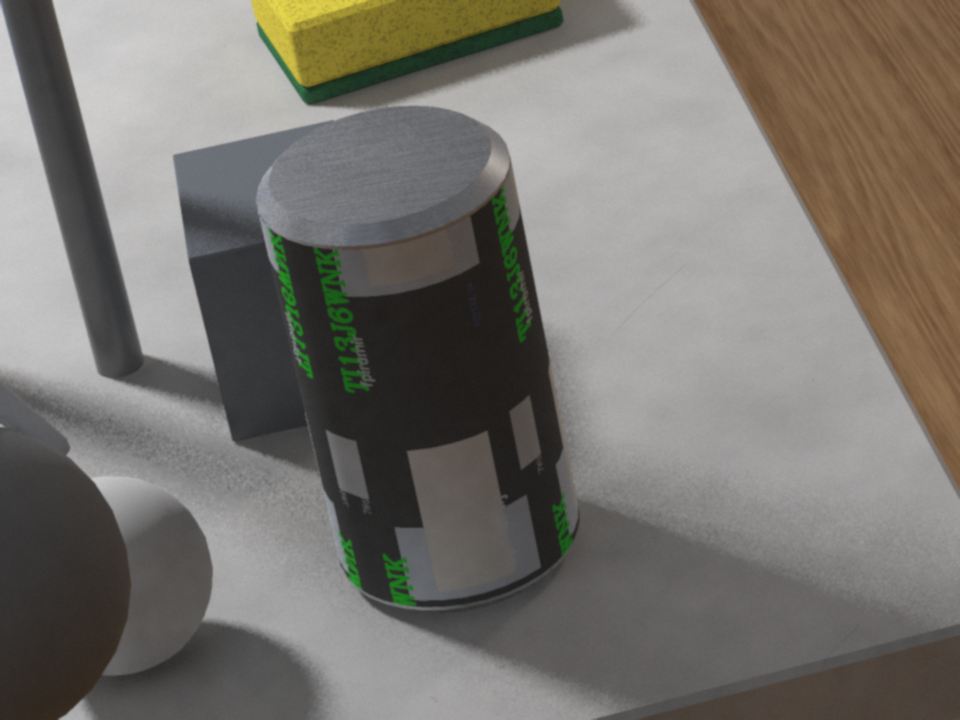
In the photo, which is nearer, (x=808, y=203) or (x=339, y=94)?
(x=339, y=94)

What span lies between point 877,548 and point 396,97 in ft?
1.028

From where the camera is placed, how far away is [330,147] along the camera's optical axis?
43.09 inches

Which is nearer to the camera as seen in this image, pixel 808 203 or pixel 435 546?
pixel 435 546

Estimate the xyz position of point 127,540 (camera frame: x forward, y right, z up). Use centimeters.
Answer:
(109.5, -9.1, -4.7)

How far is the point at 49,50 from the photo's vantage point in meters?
1.194

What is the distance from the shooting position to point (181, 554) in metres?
1.102

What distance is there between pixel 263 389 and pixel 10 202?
0.182 m

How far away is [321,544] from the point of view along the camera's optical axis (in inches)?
45.71

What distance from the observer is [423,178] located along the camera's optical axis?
107.3cm

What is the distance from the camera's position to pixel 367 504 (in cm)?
110.7

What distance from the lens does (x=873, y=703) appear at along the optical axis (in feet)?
3.567

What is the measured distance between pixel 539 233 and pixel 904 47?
1.584m

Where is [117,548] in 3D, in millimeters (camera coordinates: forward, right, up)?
(738, -63, -33)

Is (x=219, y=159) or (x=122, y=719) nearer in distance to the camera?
(x=122, y=719)

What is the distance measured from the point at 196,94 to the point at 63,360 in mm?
156

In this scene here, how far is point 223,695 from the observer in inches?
43.72
